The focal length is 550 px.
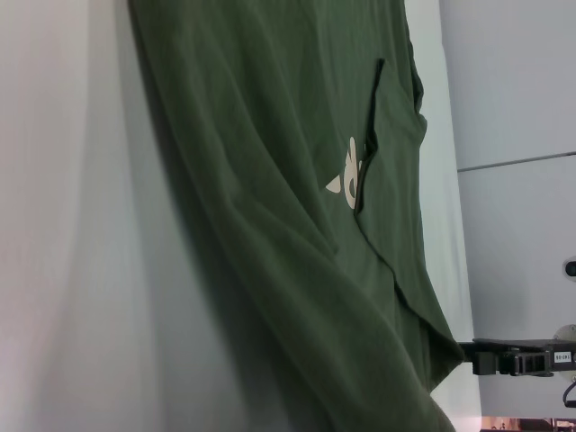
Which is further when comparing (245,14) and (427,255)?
(427,255)

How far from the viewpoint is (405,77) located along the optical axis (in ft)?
1.717

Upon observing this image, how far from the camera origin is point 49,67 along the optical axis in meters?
0.148

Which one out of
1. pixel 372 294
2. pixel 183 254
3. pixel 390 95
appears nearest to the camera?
pixel 183 254

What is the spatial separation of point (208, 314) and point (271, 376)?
5.3 cm

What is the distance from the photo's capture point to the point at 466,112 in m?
0.905

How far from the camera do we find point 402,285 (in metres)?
0.430

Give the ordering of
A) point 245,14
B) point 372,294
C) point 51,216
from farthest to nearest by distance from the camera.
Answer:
point 372,294, point 245,14, point 51,216

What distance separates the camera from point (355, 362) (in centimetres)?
23.9

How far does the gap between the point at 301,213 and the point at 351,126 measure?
0.157m

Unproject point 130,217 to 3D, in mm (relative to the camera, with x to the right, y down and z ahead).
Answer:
(-47, -1, 169)

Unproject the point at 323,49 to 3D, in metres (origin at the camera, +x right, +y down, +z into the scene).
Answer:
(0.024, -0.097, 0.312)

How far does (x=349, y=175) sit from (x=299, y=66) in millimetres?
97

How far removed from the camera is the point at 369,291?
1.225ft

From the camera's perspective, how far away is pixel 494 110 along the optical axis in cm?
88.5

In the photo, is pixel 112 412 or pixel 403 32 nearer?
pixel 112 412

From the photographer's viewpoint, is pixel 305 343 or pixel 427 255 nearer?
pixel 305 343

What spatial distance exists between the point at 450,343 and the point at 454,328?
0.666 feet

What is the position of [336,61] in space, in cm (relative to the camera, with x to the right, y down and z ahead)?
(3.6, -10.4, 36.1)

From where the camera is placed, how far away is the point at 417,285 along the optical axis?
0.457 metres

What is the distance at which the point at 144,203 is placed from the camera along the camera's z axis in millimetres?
176

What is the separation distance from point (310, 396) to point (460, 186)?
0.699 m
